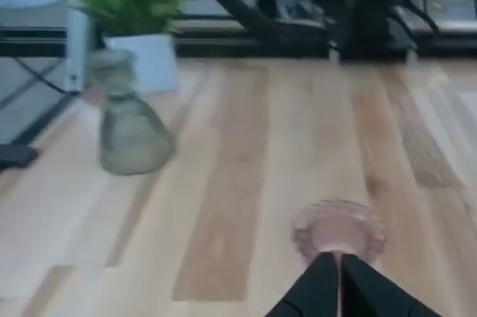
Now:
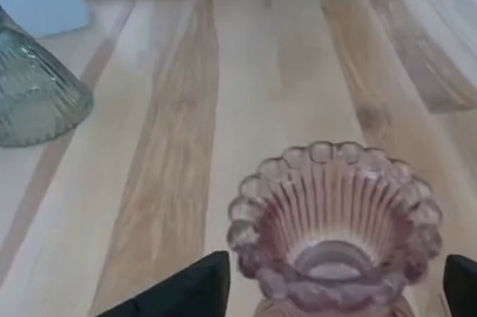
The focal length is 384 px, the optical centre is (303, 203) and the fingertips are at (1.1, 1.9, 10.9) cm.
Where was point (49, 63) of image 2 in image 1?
[154, 121]
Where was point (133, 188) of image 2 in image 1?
[203, 213]
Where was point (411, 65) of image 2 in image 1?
[411, 150]
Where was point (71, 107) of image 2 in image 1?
[160, 151]
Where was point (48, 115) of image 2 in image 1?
[146, 155]
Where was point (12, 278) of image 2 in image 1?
[124, 261]
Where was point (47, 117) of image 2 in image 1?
[145, 157]
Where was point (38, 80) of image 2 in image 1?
[144, 131]
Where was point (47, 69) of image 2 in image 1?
[152, 125]
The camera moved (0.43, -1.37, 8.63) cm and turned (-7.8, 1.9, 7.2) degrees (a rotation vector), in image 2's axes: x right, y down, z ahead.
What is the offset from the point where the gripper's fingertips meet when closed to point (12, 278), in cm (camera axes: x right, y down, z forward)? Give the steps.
Match in image 1: (124, 261)
Lens distortion: small
With the camera's turn undone = (124, 261) rotated by (7.8, -1.9, -7.2) degrees = (117, 232)
Parallax in x = 117 - 12 = 105 px
Pixels from centre = 117 - 303 = -186 px
Depth = (focal length * move right - pixels from centre * move ahead) / parallax = (384 * 0.43 - (-186) * 8.63) / 105 = (165.12 - (-1605.18)) / 105 = 1770.3 / 105 = 16.9 cm
Right of the camera = (x - centre x) * depth / focal length = (12 - 303) * 16.9 / 384 = -12.8 cm
Down from the camera = (y - centre y) * depth / focal length = (278 - 203) * 16.9 / 384 = 3.3 cm
From the fingertips = (right, down, depth) - fingertips = (-12.8, 3.3, 16.9) - (1.1, 1.9, 10.9) = (-13.9, 1.4, 6.0) cm
If I closed now, would that point be between the fingertips? no
